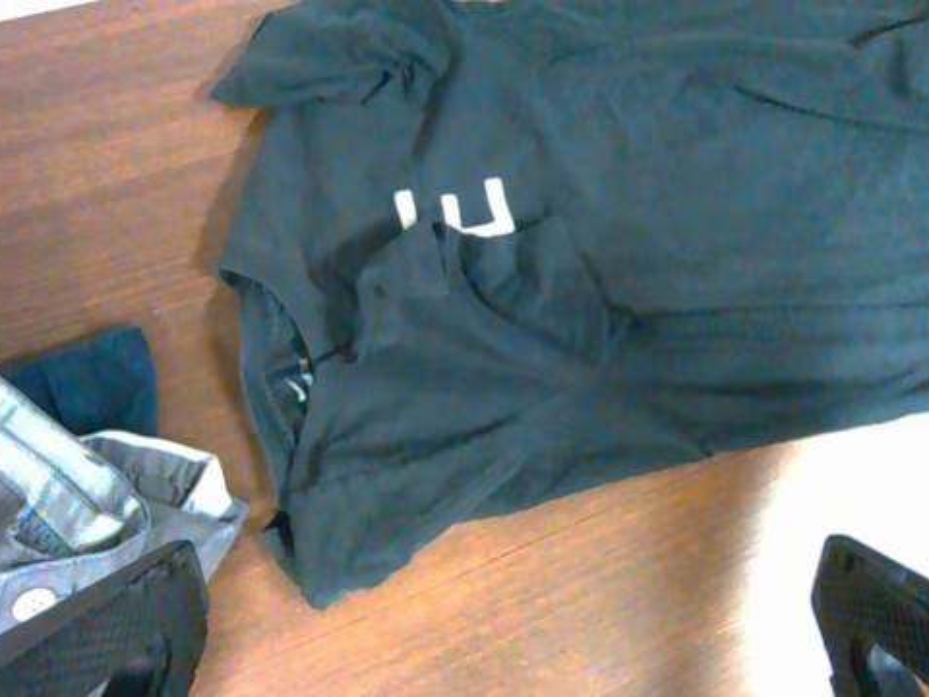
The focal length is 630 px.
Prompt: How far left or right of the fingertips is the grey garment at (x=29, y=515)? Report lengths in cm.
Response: Left by 23.5 cm

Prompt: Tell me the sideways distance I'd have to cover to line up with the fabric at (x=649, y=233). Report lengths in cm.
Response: Right by 10.0 cm

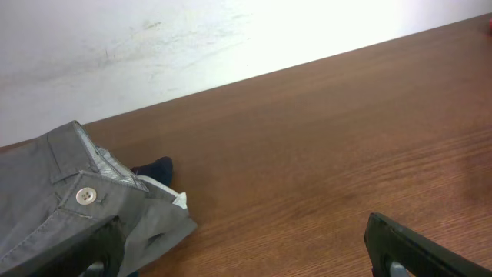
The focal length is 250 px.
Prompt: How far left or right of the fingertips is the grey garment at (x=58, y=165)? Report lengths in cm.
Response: Left by 22.1 cm

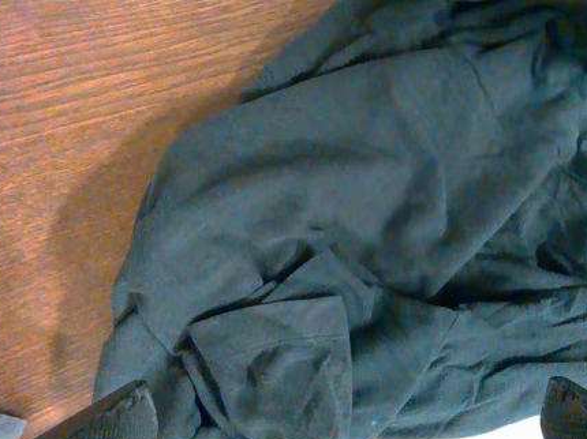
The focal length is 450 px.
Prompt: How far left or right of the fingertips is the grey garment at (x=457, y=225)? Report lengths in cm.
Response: Right by 7.2 cm

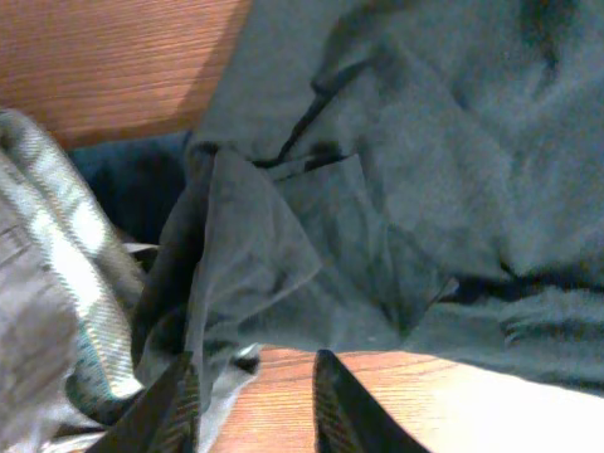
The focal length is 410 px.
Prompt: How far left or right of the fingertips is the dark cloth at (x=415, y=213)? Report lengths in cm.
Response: Right by 9.3 cm

